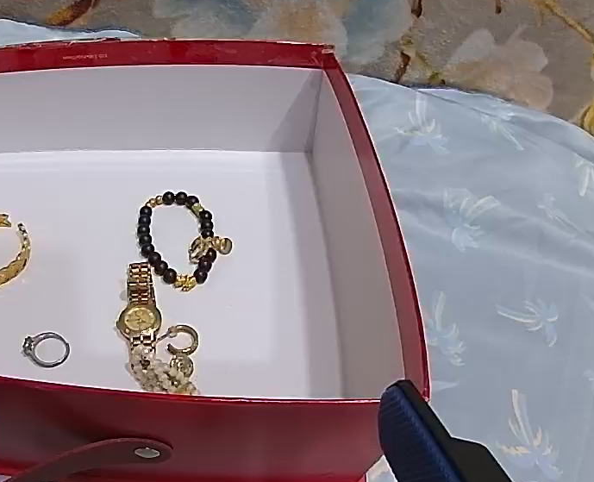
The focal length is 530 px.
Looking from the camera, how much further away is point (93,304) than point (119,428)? Measured from the camera, point (93,304) sits behind point (119,428) by 10.8 centimetres.
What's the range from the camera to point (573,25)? Point (573,25) is at a depth of 43.2 centimetres.
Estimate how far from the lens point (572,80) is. The photo places point (572,80) at a depth of 47.7 centimetres.
